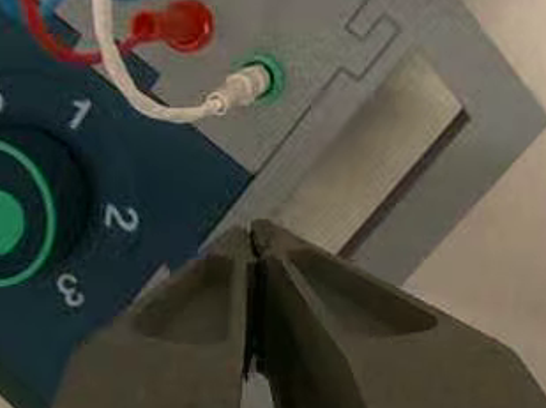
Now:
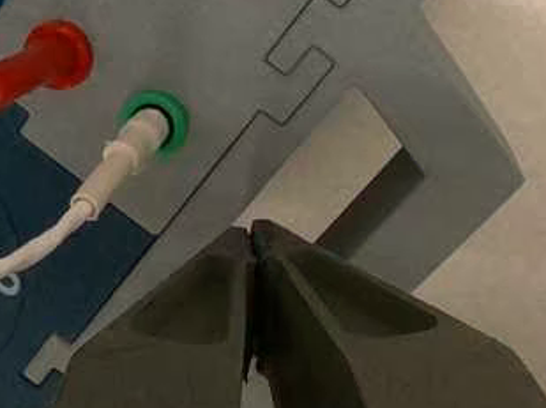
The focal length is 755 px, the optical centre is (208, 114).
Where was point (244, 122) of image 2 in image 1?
[328, 77]
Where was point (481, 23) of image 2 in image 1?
[519, 47]
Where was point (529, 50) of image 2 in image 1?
out of view
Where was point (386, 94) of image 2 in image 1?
[439, 52]
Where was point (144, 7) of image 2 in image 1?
out of view
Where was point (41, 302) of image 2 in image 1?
[154, 235]
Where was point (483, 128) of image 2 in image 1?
[515, 78]
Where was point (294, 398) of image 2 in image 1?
on the gripper
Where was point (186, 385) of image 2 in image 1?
on the gripper
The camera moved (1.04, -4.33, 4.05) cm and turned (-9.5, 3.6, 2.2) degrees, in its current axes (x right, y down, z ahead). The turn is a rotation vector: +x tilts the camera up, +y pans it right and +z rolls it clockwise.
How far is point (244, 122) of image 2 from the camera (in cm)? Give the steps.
Match in image 1: (328, 77)
Lens distortion: small
With the camera's turn undone = (328, 77) rotated by (9.5, -3.6, -2.2) degrees = (278, -54)
Parallax in y = -54 - 122 = -176 px
Pixels from centre = -54 - 114 = -168 px
Depth = (focal length × move down - pixels from centre × move ahead) / parallax = (755 × (-4.33) - (-168) × 4.05) / (-176) = (-3269.15 - (-680.4)) / (-176) = -2588.75 / (-176) = 14.7 cm
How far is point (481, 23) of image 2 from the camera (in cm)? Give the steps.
Match in image 1: (519, 47)
Lens distortion: small
With the camera's turn undone = (519, 47) rotated by (9.5, -3.6, -2.2) degrees = (468, -90)
Parallax in y = -90 - 23 = -113 px
Pixels from centre = -90 - 114 = -204 px
Depth = (focal length × move down - pixels from centre × move ahead) / parallax = (755 × (-4.33) - (-204) × 4.05) / (-113) = (-3269.15 - (-826.2)) / (-113) = -2442.95 / (-113) = 21.6 cm
